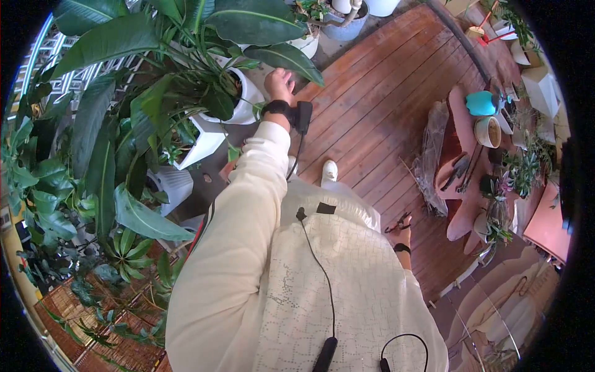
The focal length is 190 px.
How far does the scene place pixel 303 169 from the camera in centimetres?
133.3

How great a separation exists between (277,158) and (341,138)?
1043 millimetres

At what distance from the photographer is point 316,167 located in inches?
51.93

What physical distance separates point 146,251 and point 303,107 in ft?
2.803

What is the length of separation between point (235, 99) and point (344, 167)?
0.856 metres

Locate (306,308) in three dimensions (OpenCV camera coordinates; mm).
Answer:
(22, 127, 167)

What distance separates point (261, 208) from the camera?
0.834 ft

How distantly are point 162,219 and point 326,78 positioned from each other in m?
1.304

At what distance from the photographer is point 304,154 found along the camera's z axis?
1.294 m

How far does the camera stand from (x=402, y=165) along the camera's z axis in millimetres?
1201

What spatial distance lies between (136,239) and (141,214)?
0.461 metres

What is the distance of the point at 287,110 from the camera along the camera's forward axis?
1.207 feet

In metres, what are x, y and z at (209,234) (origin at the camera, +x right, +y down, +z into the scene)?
(-0.087, 0.055, 0.201)

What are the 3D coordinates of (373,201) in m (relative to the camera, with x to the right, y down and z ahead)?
(0.654, 0.116, 1.297)

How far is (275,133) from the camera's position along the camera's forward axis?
1.092ft

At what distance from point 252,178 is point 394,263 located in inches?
11.22

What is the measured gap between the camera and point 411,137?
1.130 m

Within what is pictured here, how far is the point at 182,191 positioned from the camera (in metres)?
1.338
